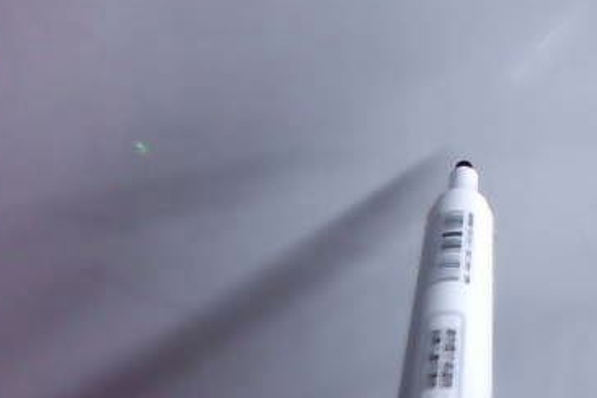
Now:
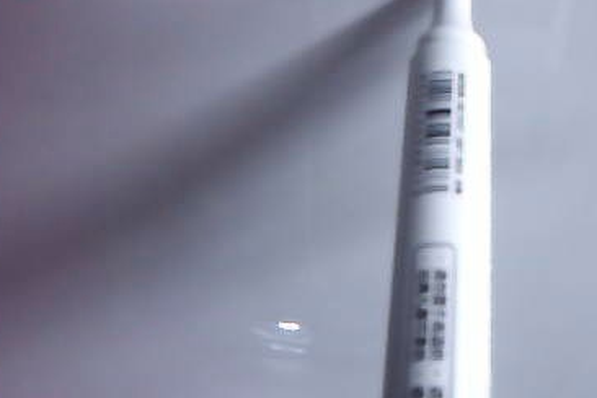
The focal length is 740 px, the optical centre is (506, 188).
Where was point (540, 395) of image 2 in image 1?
out of view
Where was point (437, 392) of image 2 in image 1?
moved
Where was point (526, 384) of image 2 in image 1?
out of view
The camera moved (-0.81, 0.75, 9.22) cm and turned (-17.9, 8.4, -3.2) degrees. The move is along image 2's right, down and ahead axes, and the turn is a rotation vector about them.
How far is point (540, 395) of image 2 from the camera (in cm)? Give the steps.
Match in image 1: out of view, so can't triangulate
Depth by eye: about 26.7 cm
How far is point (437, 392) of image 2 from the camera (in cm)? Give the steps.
Match in image 1: it moved, so can't triangulate
Depth by eye: about 9.7 cm
